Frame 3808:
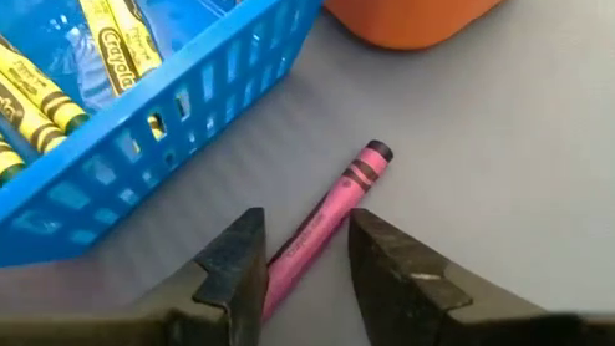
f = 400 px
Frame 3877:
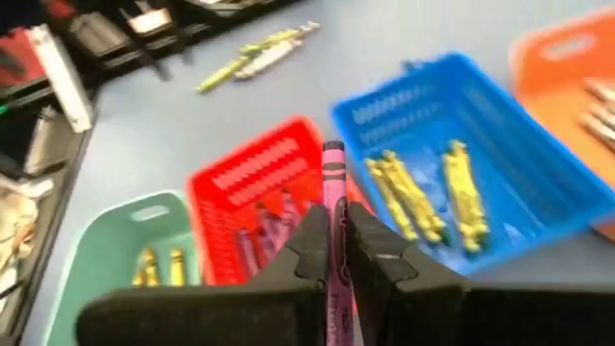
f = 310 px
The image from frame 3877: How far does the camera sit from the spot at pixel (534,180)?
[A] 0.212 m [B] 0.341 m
[A] 0.212 m
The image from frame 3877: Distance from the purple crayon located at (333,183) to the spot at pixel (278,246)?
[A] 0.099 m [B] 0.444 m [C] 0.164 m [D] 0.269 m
[C] 0.164 m
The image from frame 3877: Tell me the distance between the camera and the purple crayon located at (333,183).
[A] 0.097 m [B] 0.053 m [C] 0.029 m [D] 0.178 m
[A] 0.097 m
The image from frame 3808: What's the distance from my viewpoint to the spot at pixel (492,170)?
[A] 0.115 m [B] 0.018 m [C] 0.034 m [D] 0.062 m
[A] 0.115 m
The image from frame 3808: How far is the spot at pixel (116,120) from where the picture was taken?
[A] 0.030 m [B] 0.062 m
[B] 0.062 m
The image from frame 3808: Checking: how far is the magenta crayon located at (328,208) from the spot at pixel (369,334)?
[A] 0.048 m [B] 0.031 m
[B] 0.031 m
